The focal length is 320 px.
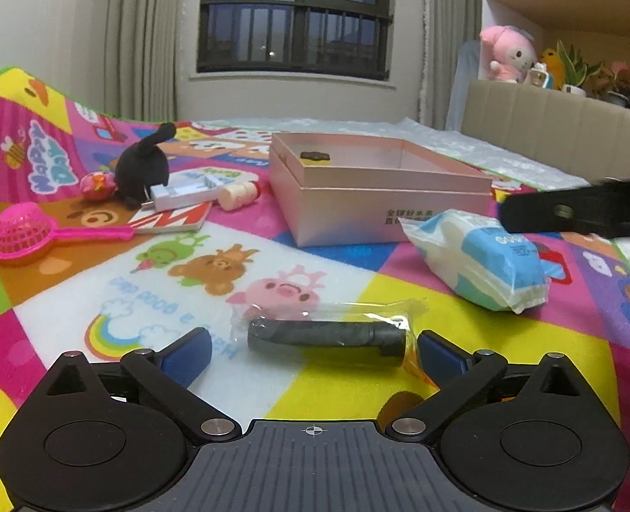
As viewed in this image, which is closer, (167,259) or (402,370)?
(402,370)

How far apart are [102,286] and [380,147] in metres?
0.388

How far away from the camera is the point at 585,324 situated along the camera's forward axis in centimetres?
18.0

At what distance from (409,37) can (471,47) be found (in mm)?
476

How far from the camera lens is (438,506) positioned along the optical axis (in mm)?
39

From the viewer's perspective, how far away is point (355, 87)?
6.865ft

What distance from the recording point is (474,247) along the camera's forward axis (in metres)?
0.192

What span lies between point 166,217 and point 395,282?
0.726 ft

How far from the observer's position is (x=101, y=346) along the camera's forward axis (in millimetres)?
144

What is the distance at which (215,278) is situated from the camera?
216 millimetres

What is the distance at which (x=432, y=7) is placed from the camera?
69.42 inches

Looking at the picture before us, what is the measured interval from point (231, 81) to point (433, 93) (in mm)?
1441

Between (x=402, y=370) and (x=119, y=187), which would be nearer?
(x=402, y=370)

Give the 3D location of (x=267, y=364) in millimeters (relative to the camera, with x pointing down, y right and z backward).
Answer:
(52, -23, -149)

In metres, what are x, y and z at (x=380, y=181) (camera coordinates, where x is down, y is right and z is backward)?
(-0.060, 0.053, -0.256)

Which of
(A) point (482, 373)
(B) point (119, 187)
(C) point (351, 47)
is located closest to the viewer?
(A) point (482, 373)

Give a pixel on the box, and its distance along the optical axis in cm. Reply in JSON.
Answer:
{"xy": [381, 201], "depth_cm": 26.3}

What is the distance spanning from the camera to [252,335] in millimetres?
151
